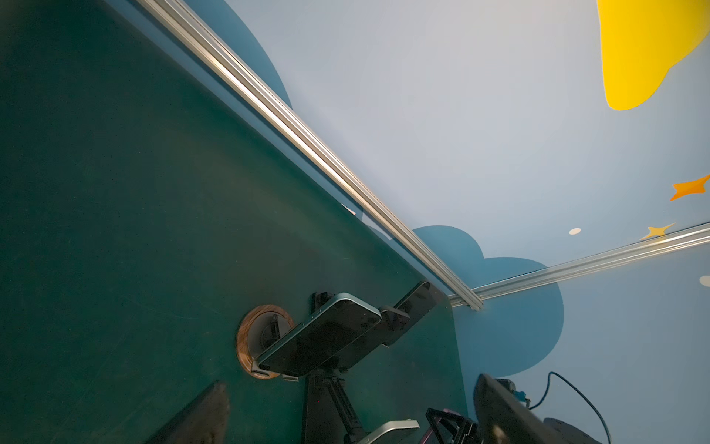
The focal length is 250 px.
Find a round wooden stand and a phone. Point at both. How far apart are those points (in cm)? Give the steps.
Round wooden stand: pixel (245, 339), depth ≈ 32.0 cm
Phone: pixel (319, 335), depth ≈ 26.9 cm
Difference across the image ≈ 10.3 cm
Depth difference = 32.0 − 26.9 = 5.1 cm
Distance = √(difference across the image² + depth difference²) = √(10.3² + 5.1²) = 11.5 cm
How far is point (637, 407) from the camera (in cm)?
56.1
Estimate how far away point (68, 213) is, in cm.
24.3
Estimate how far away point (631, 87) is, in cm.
38.1
